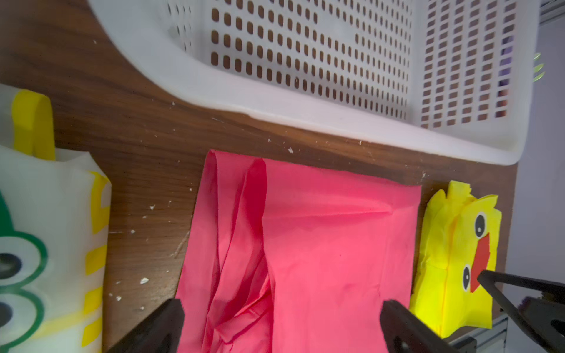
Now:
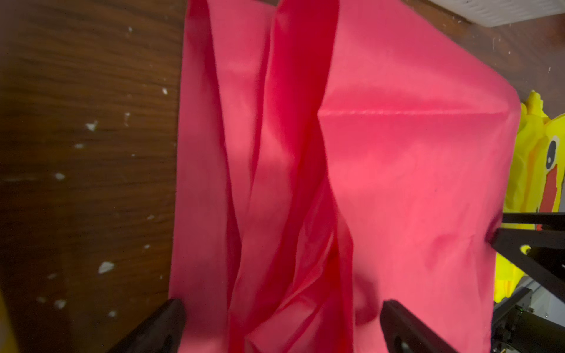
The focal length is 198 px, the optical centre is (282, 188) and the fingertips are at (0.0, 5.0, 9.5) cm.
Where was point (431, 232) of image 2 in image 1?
[340, 281]
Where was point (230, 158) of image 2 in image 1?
[220, 226]
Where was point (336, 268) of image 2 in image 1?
[271, 298]
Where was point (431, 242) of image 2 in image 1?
[340, 288]
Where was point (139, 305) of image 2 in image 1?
[157, 305]
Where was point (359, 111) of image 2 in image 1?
[285, 216]
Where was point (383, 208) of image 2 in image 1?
[305, 264]
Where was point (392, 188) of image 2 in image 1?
[308, 254]
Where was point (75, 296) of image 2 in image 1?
[126, 295]
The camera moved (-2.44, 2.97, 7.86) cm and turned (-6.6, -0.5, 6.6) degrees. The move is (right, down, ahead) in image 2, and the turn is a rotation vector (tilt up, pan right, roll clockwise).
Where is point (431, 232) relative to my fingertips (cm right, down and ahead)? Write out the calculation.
Same point in image 1: (340, 281)
Lens distortion: small
Corrected for the turn = (340, 281) rotated by (6.6, 0.5, -6.6) degrees = (348, 248)
Shift in x = 348 - 431 = -83 px
Pixels from centre = 348 - 282 = 66 px
Depth = (focal length * move right - pixels from centre * move ahead) / shift = (198 * (-2.44) - 66 * 7.86) / (-83) = (-483.12 - 518.76) / (-83) = -1001.88 / (-83) = 12.1 cm
Right of the camera ≈ 9.2 cm
Down from the camera ≈ 2.5 cm
Offset = (right, down, depth) - fingertips = (9.2, 2.5, 12.1) - (0.0, 5.0, 9.5) = (9.2, -2.5, 2.6) cm
Between the fingers? no
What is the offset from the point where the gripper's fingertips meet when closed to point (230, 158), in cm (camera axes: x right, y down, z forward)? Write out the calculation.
Same point in image 1: (220, 226)
Lens distortion: small, but non-square pixels can throw off triangulation
Estimated depth ≈ 9.3 cm
Right of the camera = (x - centre x) * depth / focal length = (230 - 282) * 9.3 / 198 = -2.4 cm
Down from the camera = (y - centre y) * depth / focal length = (158 - 188) * 9.3 / 198 = -1.4 cm
Offset = (right, down, depth) - fingertips = (-2.4, -1.4, 9.3) - (0.0, 5.0, 9.5) = (-2.4, -6.4, -0.2) cm
Between the fingers? no
